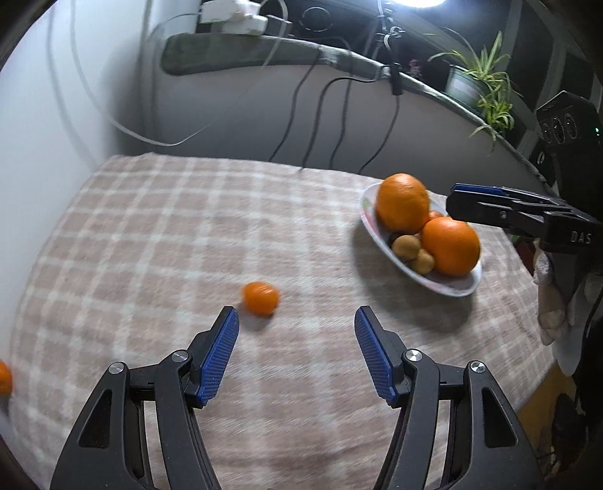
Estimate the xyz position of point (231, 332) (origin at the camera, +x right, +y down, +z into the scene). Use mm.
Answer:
(-32, 40, 104)

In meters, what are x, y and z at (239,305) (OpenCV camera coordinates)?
(-0.045, 0.043, 0.172)

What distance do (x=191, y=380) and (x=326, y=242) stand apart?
193mm

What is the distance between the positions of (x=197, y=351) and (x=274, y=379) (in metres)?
0.081

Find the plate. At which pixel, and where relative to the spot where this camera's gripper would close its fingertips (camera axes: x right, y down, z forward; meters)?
(456, 290), offset (0.163, 0.006, 0.063)

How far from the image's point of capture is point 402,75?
1.072 ft

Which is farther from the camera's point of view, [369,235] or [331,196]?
[331,196]

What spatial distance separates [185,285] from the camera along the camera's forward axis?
0.171 meters

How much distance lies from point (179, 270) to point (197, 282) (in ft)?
0.067

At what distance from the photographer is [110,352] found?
115 mm

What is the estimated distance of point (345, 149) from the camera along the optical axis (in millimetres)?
460

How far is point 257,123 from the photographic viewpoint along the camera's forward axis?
1.308ft

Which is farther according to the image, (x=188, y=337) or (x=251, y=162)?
(x=251, y=162)

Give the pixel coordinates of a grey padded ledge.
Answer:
(263, 56)

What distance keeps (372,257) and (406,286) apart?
0.049m

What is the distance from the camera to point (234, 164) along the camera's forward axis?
299 millimetres

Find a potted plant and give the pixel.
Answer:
(479, 83)

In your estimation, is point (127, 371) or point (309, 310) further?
point (309, 310)

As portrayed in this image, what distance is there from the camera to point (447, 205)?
0.122m

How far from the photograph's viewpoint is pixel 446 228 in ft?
0.673
